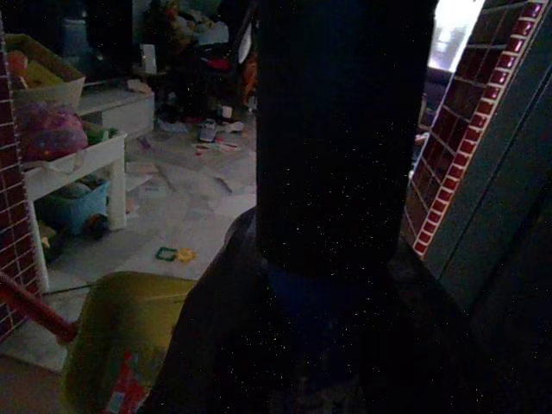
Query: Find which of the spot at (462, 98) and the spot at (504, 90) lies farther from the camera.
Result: The spot at (462, 98) is the more distant one.
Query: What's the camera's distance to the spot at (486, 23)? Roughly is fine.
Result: I'd estimate 55cm.
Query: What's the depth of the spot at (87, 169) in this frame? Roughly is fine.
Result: Roughly 110cm.
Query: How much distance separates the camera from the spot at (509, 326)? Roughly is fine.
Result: It's roughly 56cm from the lens.
